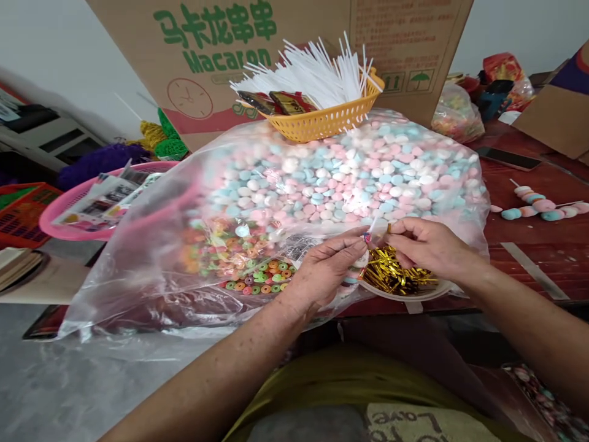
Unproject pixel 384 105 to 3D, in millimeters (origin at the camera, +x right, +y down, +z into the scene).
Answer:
(226, -380, 457)

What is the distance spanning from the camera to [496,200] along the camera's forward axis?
389mm

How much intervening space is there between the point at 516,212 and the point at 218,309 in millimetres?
622

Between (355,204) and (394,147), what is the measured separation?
0.549 ft

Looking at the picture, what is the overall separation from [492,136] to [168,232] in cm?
103.5

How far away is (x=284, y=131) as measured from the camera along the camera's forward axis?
38.8 centimetres

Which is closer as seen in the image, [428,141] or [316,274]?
[316,274]

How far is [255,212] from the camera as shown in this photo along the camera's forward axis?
0.368 meters

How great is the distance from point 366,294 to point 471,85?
1112mm

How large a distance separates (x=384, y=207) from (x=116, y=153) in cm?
216.6

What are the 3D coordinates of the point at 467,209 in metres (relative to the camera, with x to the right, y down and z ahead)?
(0.296, -0.026, 0.291)

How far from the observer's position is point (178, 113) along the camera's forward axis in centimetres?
55.2

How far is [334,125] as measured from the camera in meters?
0.348

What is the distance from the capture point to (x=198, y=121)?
56.2 centimetres

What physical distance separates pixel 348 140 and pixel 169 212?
1.242ft

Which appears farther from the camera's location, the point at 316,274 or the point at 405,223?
the point at 405,223

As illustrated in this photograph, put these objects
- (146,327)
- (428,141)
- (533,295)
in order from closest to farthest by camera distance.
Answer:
(533,295)
(146,327)
(428,141)

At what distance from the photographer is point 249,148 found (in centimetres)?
41.6

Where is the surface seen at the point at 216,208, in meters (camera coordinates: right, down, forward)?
(-0.143, -0.031, 0.387)

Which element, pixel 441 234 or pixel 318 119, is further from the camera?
pixel 318 119

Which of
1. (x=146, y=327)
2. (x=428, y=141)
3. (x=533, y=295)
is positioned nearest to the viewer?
(x=533, y=295)

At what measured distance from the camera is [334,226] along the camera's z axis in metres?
0.390

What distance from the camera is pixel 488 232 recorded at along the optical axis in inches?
13.31
